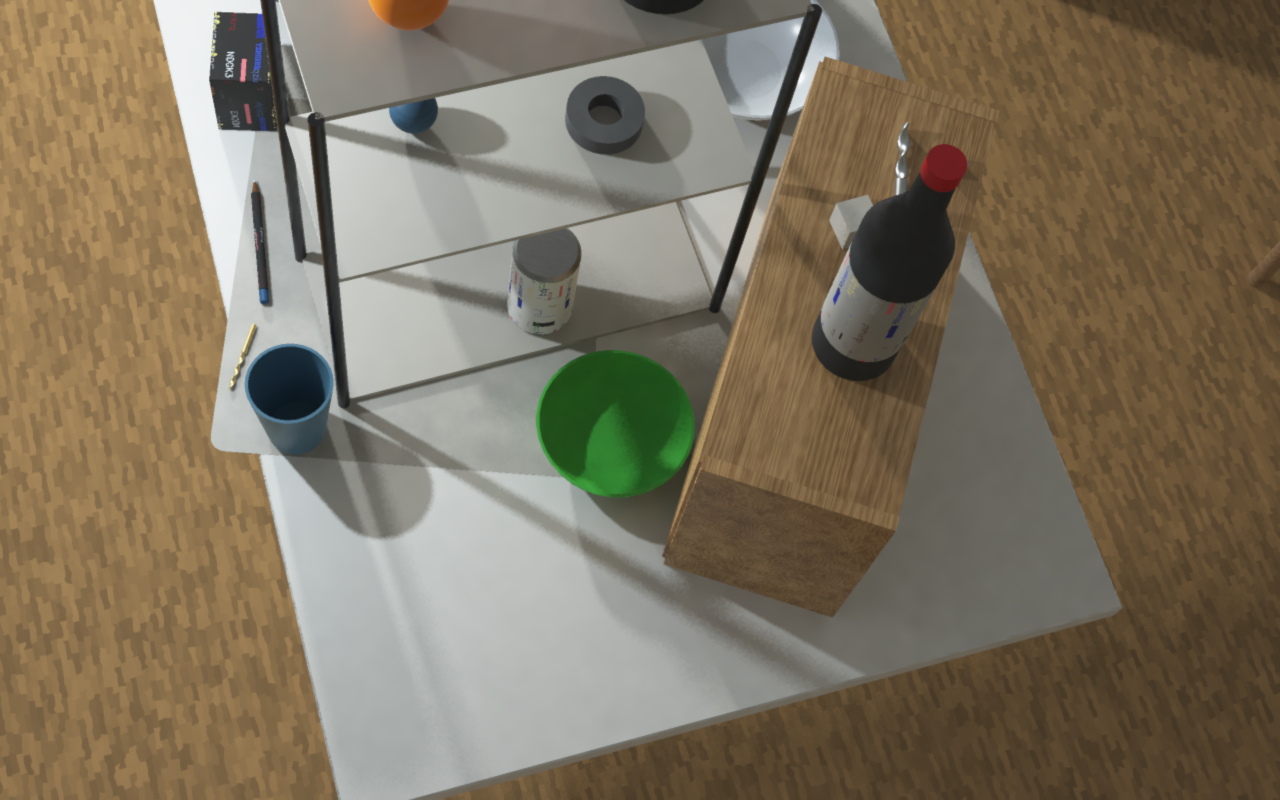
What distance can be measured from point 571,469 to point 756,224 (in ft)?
1.146

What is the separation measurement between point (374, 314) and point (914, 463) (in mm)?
561

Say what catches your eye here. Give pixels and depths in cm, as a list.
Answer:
- box (241,73): 178.0 cm
- cube (849,218): 157.2 cm

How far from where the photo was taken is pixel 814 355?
60.97 inches

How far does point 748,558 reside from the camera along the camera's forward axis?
1.644 meters

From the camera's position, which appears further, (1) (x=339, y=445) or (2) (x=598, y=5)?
(1) (x=339, y=445)

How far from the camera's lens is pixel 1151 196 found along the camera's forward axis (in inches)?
112.42

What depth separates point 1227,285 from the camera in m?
2.805

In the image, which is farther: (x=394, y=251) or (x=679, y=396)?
(x=679, y=396)

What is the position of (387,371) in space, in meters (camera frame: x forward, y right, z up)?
(1.764, -0.249, 0.028)

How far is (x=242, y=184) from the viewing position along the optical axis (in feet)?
6.022

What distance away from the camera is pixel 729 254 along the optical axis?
172.4 centimetres

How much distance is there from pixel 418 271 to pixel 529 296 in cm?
15.1

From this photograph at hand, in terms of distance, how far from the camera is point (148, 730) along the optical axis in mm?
2345

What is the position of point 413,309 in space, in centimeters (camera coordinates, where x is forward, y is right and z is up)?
(179.4, -22.7, 9.1)

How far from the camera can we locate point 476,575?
1.697 meters

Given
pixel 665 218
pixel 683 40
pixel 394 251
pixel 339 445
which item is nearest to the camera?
pixel 683 40

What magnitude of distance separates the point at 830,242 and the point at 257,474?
1.174 m
